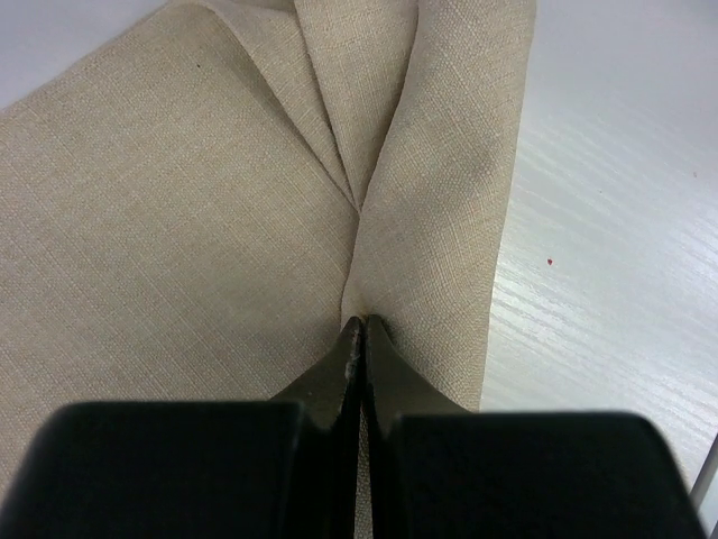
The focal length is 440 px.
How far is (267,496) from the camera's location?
0.031 metres

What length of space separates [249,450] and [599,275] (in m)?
0.168

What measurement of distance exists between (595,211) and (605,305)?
0.037m

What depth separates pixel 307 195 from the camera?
6.20 inches

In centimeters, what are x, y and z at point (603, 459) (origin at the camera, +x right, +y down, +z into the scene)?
(1.7, 1.4, 3.2)

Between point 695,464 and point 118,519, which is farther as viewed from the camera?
point 695,464

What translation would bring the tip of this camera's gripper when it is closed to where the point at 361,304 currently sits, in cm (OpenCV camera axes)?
(0.1, -0.8, -0.3)

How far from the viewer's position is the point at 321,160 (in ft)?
0.511

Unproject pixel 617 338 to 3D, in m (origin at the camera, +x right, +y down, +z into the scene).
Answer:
(0.097, 0.026, 0.167)

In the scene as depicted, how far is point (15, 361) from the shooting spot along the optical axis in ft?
0.474

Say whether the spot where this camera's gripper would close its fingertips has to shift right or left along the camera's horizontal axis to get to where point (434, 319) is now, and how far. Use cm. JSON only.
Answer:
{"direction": "right", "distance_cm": 2.3}

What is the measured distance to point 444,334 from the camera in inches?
5.22

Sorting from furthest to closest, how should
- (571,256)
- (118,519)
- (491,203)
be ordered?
1. (571,256)
2. (491,203)
3. (118,519)

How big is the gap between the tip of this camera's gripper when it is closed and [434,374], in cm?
3.1

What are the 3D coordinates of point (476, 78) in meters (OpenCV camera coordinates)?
(0.035, -0.061, 0.137)

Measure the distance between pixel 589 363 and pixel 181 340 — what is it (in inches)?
5.88

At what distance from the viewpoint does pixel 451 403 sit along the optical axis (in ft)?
0.267

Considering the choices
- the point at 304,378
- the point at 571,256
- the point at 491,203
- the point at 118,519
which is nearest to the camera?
the point at 118,519

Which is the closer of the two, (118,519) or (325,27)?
(118,519)

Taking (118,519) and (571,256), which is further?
(571,256)

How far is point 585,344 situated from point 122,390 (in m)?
0.167

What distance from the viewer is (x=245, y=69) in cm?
15.7

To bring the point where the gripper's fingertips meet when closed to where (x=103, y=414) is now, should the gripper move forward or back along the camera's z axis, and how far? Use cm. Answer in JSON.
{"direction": "back", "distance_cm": 11.5}

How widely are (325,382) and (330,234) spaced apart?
0.248ft

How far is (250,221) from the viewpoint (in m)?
0.155

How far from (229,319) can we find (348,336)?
5.0cm

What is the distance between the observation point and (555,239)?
0.547 ft
